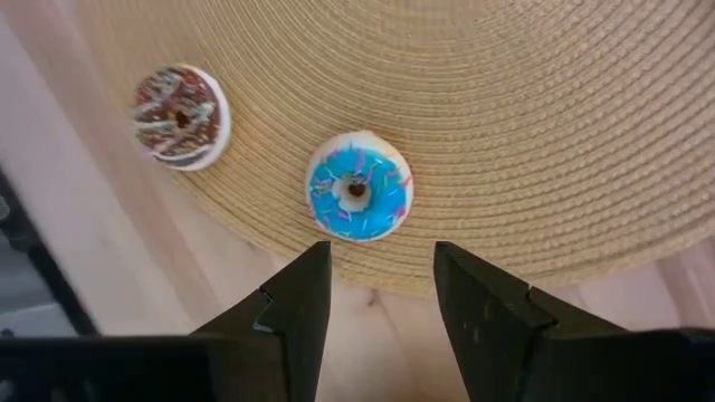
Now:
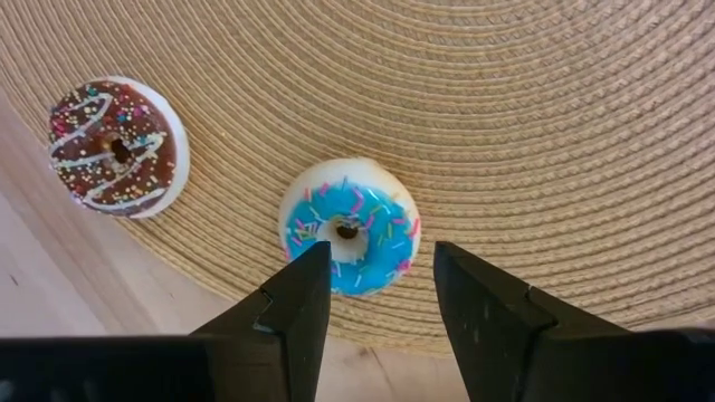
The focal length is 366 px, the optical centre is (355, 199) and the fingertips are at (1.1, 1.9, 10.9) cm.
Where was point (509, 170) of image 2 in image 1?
[471, 136]
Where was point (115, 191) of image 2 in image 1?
[176, 145]
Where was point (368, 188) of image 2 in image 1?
[367, 150]
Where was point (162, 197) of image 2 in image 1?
[209, 151]
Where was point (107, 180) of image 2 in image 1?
[171, 138]
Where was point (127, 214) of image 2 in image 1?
[184, 165]
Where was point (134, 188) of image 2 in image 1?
[190, 143]
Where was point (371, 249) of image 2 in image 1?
[372, 198]
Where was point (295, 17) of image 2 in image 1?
[312, 22]
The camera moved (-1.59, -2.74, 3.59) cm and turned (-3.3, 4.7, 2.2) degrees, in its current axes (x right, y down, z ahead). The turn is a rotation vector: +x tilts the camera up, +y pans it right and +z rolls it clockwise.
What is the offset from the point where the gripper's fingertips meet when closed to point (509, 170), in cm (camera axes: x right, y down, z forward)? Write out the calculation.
In image 1: (471, 136)
Lens distortion: small
With the camera's turn undone = (471, 136) rotated by (3.3, -4.7, -2.2) degrees = (437, 112)
Parallax in x = 437 - 509 = -72 px
Pixels from centre = 437 - 355 = 82 px
Depth = (focal length × move right - pixels from centre × move ahead) / parallax = (366 × (-1.59) - 82 × 3.59) / (-72) = (-581.94 - 294.38) / (-72) = -876.32 / (-72) = 12.2 cm
Right of the camera = (x - centre x) × depth / focal length = (509 - 355) × 12.2 / 366 = 5.1 cm
Down from the camera = (y - centre y) × depth / focal length = (170 - 199) × 12.2 / 366 = -1.0 cm
From the fingertips = (right, down, depth) - fingertips = (5.1, -1.0, 12.2) - (1.1, 1.9, 10.9) = (4.0, -2.9, 1.3) cm
Between the fingers? no
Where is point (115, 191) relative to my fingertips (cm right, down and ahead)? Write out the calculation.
In image 1: (176, 145)
Lens distortion: small
With the camera's turn undone = (176, 145) rotated by (3.3, -4.7, -2.2) degrees = (133, 128)
Parallax in y = 128 - 191 = -63 px
Pixels from centre = 128 - 199 = -71 px
Depth = (focal length × move down - pixels from centre × move ahead) / parallax = (366 × (-2.74) - (-71) × 3.59) / (-63) = (-1002.84 - (-254.89)) / (-63) = -747.95 / (-63) = 11.9 cm
Right of the camera = (x - centre x) × depth / focal length = (115 - 355) × 11.9 / 366 = -7.8 cm
Down from the camera = (y - centre y) × depth / focal length = (191 - 199) × 11.9 / 366 = -0.3 cm
From the fingertips = (right, down, depth) - fingertips = (-7.8, -0.3, 11.9) - (1.1, 1.9, 10.9) = (-8.9, -2.2, 1.0) cm
Between the fingers? no
